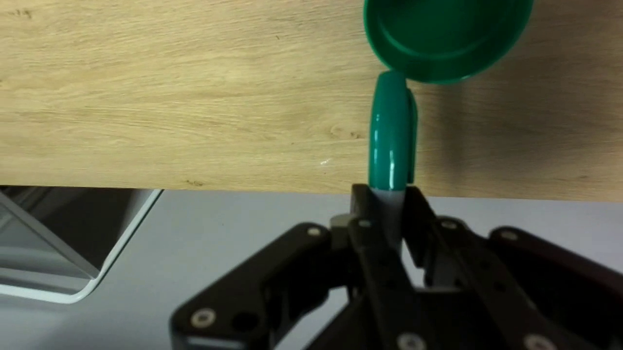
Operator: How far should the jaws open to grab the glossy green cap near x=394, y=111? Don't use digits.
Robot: Two centimetres
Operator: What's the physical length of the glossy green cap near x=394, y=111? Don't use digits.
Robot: Five centimetres
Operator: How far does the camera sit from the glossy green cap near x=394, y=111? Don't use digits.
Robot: Fifteen centimetres
